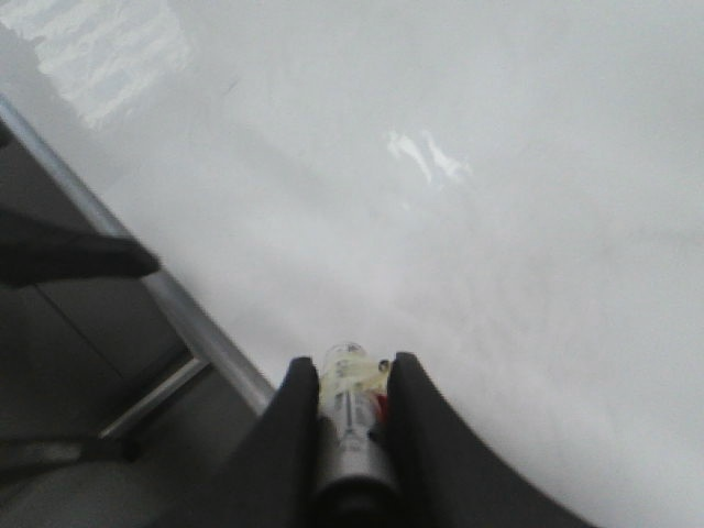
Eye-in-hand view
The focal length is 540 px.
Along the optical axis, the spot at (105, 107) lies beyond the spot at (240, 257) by 10.4 cm.
